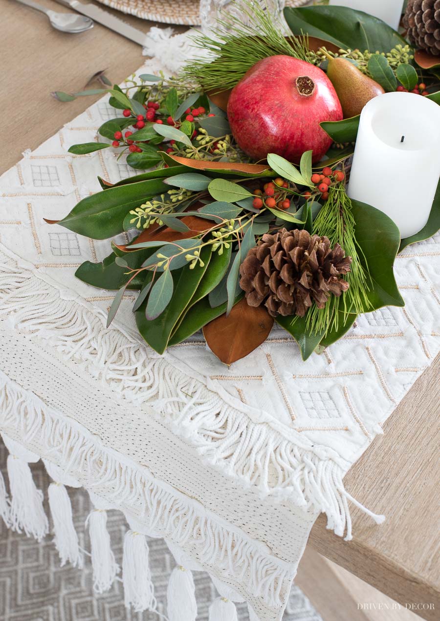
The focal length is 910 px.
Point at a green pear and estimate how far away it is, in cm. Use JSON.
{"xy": [351, 86], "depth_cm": 80.4}
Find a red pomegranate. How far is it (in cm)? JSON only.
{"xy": [283, 109], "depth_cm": 75.1}
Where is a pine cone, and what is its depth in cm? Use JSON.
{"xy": [293, 272], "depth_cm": 69.1}
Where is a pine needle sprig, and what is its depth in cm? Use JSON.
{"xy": [359, 274], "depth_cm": 71.7}
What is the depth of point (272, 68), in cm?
76.4
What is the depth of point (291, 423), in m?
0.694
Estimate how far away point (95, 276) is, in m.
0.762
